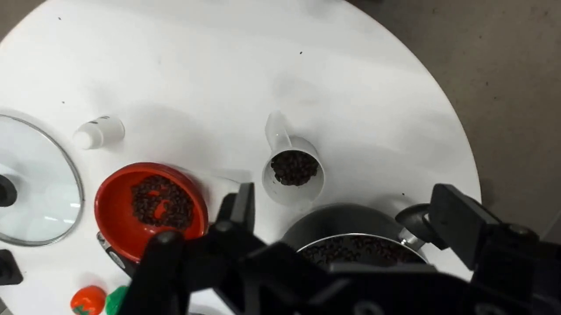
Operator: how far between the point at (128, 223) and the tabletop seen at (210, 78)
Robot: approx. 26.4 centimetres
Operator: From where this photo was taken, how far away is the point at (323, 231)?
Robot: approx. 42.5 centimetres
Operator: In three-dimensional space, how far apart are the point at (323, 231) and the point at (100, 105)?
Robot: approx. 38.4 centimetres
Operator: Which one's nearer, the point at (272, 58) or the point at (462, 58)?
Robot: the point at (272, 58)
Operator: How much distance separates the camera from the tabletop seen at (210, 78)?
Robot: approx. 46.6 centimetres
